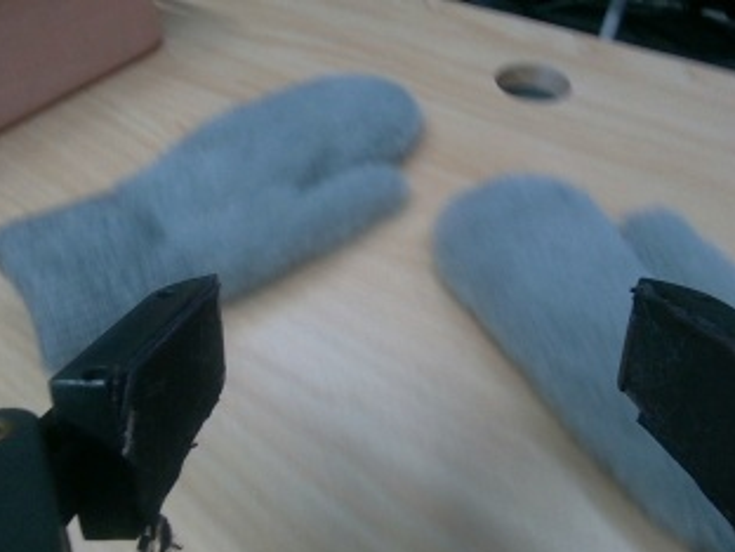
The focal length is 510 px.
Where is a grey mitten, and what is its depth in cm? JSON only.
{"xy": [279, 180], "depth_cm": 23.7}
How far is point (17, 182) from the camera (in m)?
0.278
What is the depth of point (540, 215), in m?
0.215
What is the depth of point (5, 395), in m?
0.198
